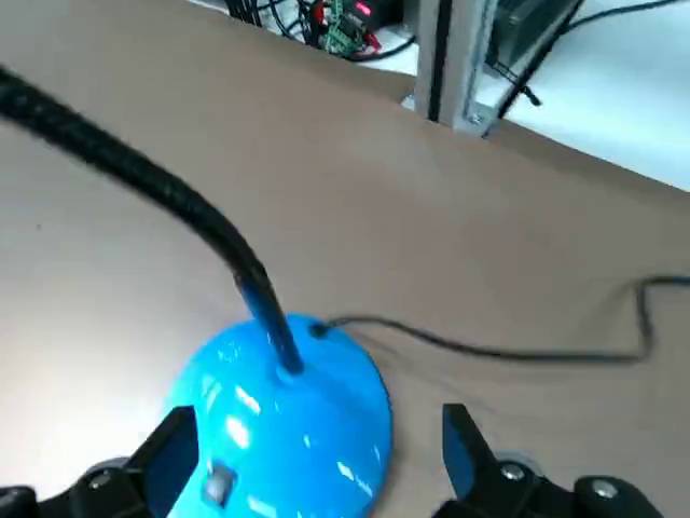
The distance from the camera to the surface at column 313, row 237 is 31.3 cm.
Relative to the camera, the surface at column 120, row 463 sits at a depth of 10.7 cm.
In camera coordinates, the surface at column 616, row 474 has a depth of 22.3 cm.
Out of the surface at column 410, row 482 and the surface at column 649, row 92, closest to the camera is the surface at column 410, row 482.
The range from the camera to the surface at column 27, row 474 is 25.2 cm.
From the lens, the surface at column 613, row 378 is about 24.6 cm away.
